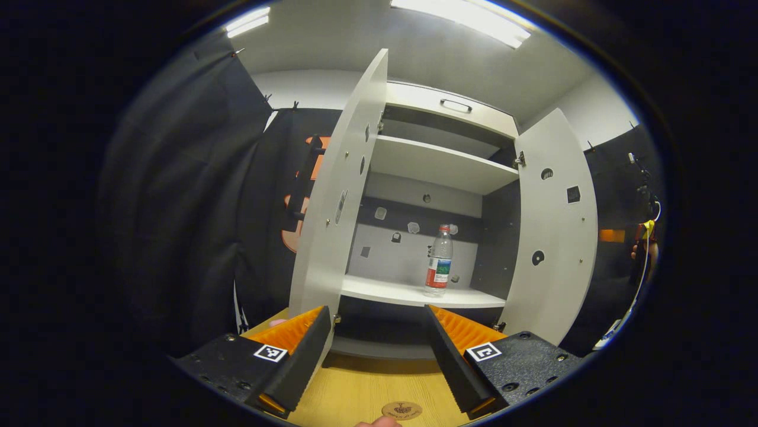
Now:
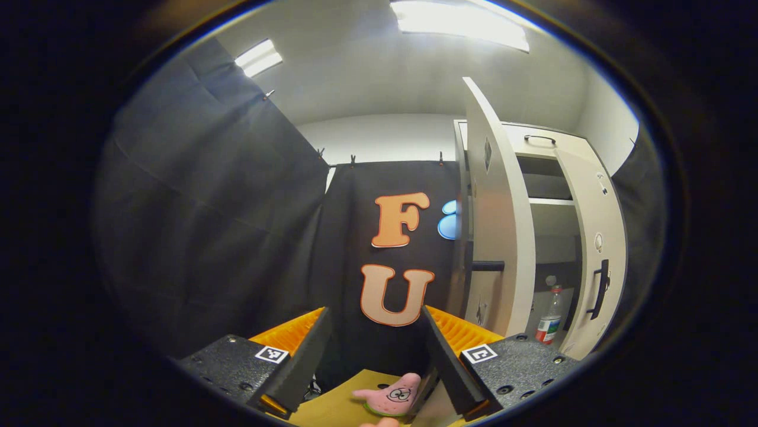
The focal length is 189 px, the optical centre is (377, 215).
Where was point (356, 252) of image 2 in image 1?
[283, 185]
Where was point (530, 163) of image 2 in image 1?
[437, 119]
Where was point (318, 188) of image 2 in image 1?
[258, 128]
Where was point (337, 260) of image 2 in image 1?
[264, 193]
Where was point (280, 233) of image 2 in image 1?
[218, 166]
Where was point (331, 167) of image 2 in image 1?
[274, 110]
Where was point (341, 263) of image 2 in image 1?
[268, 195]
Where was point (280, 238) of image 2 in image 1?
[218, 170]
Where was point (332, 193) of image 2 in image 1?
[269, 133]
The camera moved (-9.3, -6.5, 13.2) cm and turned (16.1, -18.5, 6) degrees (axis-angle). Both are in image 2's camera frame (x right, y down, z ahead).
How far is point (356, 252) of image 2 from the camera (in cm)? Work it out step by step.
In image 1: (283, 185)
Lens distortion: too large to triangulate
Depth ≈ 90.4 cm
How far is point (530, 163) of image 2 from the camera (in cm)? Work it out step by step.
In image 1: (437, 119)
Lens distortion: too large to triangulate
Depth ≈ 37.2 cm
